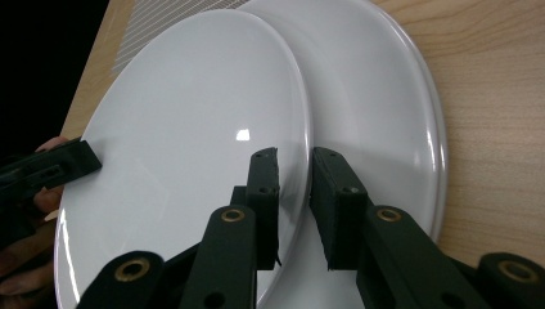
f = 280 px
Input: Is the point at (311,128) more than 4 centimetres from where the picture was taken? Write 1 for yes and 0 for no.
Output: 1
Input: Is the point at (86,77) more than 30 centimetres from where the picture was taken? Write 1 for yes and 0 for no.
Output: 1
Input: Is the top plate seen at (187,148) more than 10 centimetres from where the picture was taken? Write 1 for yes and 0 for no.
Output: 1
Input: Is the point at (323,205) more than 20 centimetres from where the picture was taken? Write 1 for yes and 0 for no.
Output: 0
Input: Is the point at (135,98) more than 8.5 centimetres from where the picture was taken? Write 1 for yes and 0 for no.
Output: 1
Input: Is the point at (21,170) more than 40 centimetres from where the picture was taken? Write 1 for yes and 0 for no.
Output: 0
